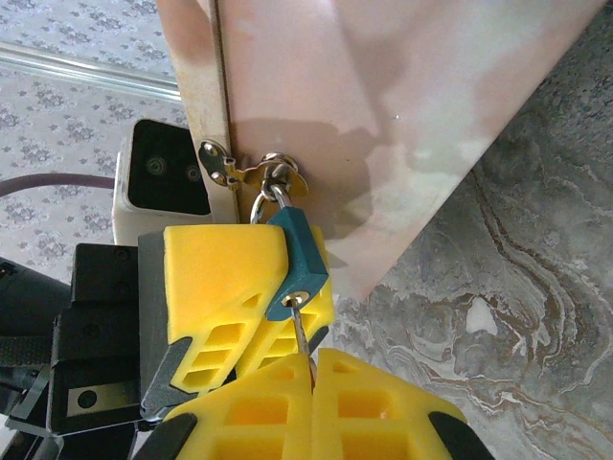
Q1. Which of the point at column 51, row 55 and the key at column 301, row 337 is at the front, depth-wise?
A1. The key at column 301, row 337

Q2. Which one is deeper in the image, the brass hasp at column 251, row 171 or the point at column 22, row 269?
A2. The point at column 22, row 269

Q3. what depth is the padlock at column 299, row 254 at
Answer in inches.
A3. 4.0 inches

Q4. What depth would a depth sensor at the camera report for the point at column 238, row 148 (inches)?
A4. 4.5 inches

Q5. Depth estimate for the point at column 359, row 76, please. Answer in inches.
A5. 3.5 inches

